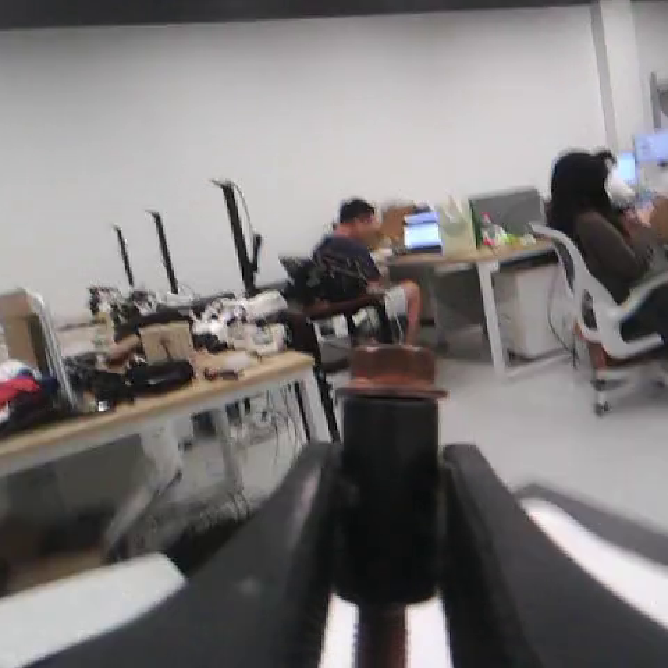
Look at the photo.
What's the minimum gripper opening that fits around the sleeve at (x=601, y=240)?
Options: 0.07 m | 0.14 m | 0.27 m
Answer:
0.14 m
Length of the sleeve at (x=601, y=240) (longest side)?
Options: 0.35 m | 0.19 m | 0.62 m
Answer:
0.35 m
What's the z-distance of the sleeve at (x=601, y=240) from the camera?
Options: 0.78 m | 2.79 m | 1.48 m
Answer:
2.79 m
